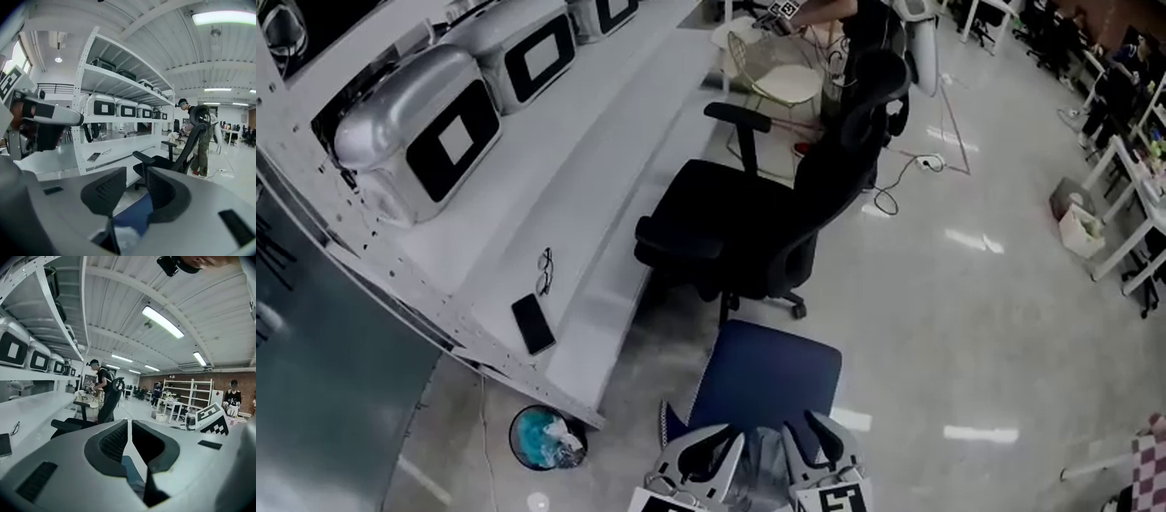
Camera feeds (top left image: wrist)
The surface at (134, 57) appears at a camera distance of 768 millimetres.
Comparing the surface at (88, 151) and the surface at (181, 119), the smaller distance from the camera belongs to the surface at (88, 151).
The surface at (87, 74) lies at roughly 573 millimetres from the camera.
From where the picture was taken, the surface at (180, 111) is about 4385 millimetres away.
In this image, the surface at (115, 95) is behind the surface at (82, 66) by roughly 826 millimetres.
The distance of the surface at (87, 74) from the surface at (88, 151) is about 770 millimetres.
